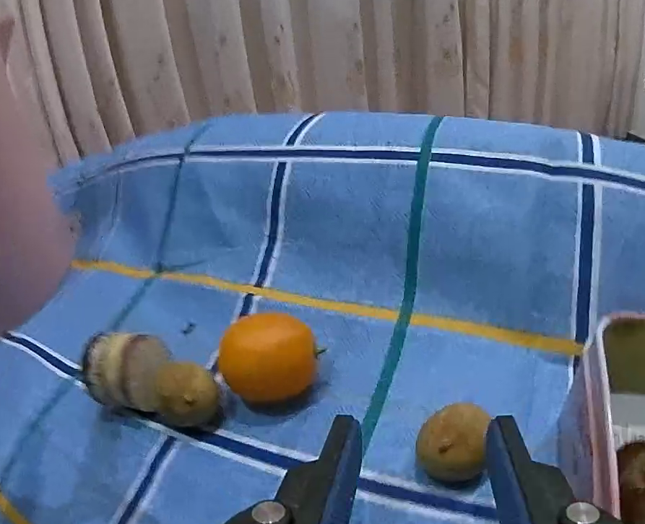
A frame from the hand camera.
### Which is closer: the spot at pixel x=343, y=102, the spot at pixel x=321, y=262?
The spot at pixel x=321, y=262.

### Please tell me the depth of the spot at pixel x=557, y=307 as seen from the camera. Roughly is fine.
167 millimetres.

### Check if the spot at pixel x=112, y=50 is closer to camera than the spot at pixel x=191, y=242.
No.

### What is the depth value of the spot at pixel x=644, y=455? Roughly is fine.
96 millimetres.

### Is the spot at pixel x=463, y=431 nearer than 290 millimetres to the camera or not?
Yes.

### How far does the spot at pixel x=644, y=455 sit from the spot at pixel x=112, y=50? Roughly is fine.
970 millimetres.

